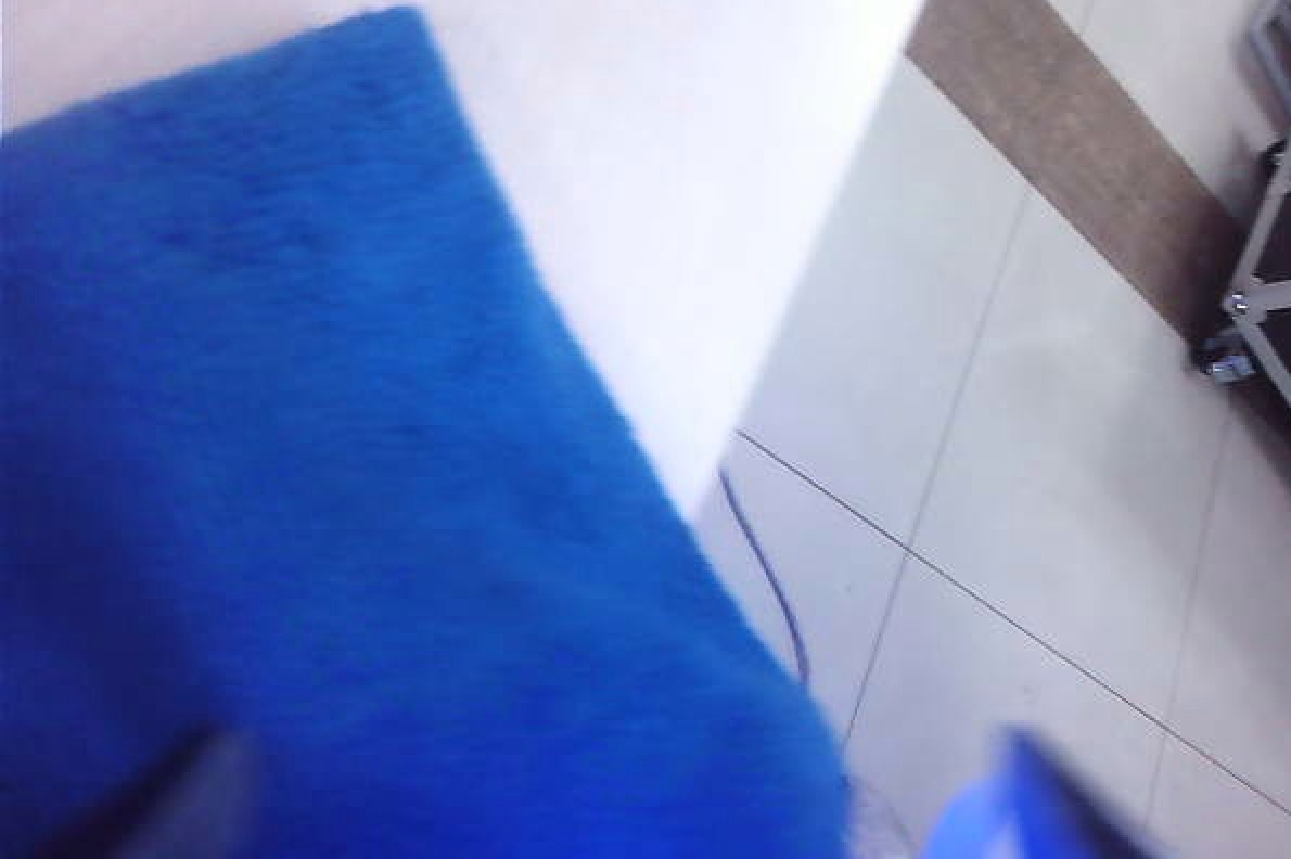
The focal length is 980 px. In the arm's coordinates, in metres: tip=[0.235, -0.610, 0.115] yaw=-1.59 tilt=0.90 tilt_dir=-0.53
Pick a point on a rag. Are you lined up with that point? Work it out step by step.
Rag: pixel (328, 513)
Going straight down, the gripper lands at: (431, 681)
Offset right in the picture ≈ -0.016 m
Offset up in the picture ≈ 0.024 m
Picture right, in the arm's axes = (cos(yaw), sin(yaw)) = (cos(-1.59), sin(-1.59)) = (-0.019, -1.000)
Picture up, in the arm's axes = (-sin(yaw), cos(yaw)) = (1.000, -0.019)
Move = offset right × picture right + offset up × picture up = -0.016 × (-0.019, -1.000) + 0.024 × (1.000, -0.019) = (0.024, 0.016) m
Target = tip + move = (0.235, -0.610) + (0.024, 0.016) = (0.259, -0.594) m
Length of the move = √(0.024² + 0.016²) = 0.029 m
Lined up (within 0.02 m)? 0.029 ≥ 0.02, so no
